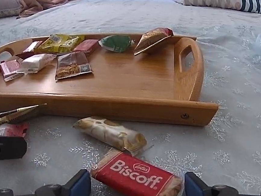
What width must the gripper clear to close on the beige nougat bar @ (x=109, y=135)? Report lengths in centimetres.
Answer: 2.1 cm.
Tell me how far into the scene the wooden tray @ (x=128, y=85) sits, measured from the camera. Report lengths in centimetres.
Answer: 27.8 cm.
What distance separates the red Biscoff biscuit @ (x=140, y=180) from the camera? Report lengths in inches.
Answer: 5.4 in.
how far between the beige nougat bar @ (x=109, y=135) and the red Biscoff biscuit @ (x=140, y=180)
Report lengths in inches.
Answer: 2.5 in.
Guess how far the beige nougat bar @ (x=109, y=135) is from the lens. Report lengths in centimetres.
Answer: 19.1 cm.
